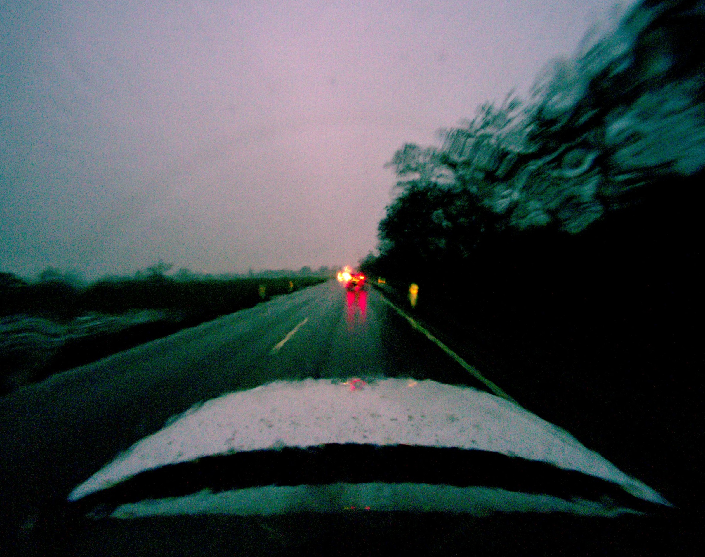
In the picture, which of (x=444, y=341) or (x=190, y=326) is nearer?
(x=444, y=341)

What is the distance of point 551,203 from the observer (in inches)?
554

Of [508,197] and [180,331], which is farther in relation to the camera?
[508,197]

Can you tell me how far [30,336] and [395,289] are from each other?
17.4m

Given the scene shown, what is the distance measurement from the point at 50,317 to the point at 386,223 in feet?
86.9

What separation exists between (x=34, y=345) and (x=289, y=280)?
17.2 meters

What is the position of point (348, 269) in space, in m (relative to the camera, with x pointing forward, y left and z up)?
(25.63, 0.41, 0.82)

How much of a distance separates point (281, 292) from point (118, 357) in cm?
2070

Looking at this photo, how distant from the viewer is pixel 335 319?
930 cm

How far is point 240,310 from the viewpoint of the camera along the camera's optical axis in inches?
556

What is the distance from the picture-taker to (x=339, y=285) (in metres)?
25.6

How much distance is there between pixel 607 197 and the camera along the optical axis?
7.33 metres

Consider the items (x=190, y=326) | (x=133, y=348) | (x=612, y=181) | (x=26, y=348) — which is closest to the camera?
(x=133, y=348)

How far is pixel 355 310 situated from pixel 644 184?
20.6m

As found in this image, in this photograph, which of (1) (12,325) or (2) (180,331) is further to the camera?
(1) (12,325)

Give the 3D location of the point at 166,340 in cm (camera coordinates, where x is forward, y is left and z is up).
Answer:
(751, 496, -161)

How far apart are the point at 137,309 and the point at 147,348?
1757 centimetres

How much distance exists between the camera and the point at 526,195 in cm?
1134

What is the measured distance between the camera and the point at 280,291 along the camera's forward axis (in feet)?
87.9

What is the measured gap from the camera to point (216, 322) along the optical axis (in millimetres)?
10166

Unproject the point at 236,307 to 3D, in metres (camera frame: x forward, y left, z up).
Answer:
(14.99, 6.14, -1.53)

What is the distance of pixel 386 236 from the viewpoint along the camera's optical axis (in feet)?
92.2

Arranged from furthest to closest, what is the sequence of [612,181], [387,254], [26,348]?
[387,254], [26,348], [612,181]
